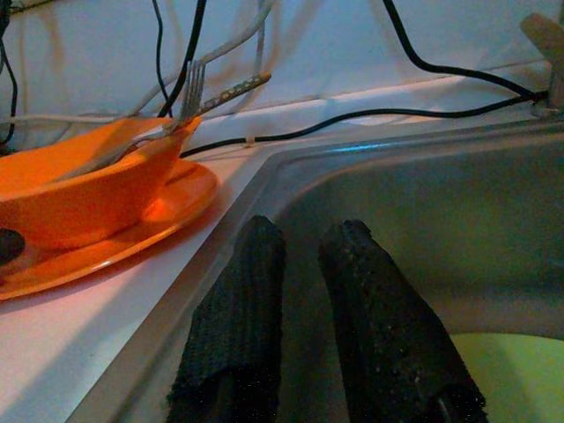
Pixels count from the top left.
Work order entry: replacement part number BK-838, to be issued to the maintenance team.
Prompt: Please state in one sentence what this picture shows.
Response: The picture shows two dark gripper fingers over the edge of a metal sink, with orange dishes and utensils on the counter to the left.

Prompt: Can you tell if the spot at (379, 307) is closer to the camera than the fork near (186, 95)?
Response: Yes.

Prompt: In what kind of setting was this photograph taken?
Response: A kitchen sink and counter

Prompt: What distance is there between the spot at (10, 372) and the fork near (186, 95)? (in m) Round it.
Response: 0.17

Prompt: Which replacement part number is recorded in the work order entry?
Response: The recorded replacement part number is BK-838.

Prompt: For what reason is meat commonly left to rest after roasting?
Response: Resting allows the meat to retain more of its juices when it is carved.

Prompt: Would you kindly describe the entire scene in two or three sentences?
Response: A pair of black, textured gripper fingers extends over the edge of a metal sink, in which a light green object is partly visible. To the left, an orange bowl holding a fork and another utensil rests on an orange plate on a pale counter. Several black and light-coloured cables run along the wall behind.

